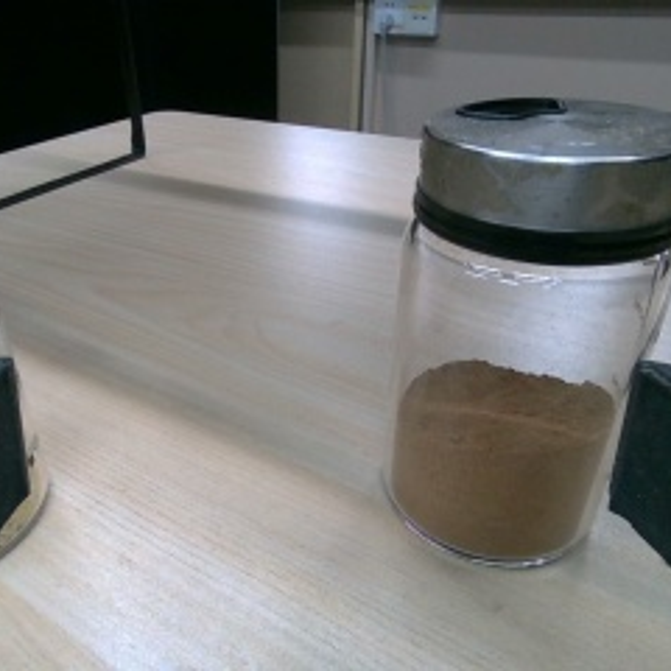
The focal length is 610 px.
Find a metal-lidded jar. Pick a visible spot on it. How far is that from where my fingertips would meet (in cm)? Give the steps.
Where the fingertips would meet: pixel (307, 371), depth ≈ 11.2 cm
Metal-lidded jar: pixel (557, 177), depth ≈ 10.9 cm
Ahead = object depth − fingertip depth = 10.9 − 11.2 = -0.3 cm
Right of the fingertips ≈ 4.5 cm
Down from the fingertips ≈ -3.5 cm
Distance = √(ahead² + right² + down²) = √((-0.3)² + 4.5² + (-3.5)²) = 5.7 cm
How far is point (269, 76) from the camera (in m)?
1.487
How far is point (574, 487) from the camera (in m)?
0.146
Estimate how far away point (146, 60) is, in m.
1.214
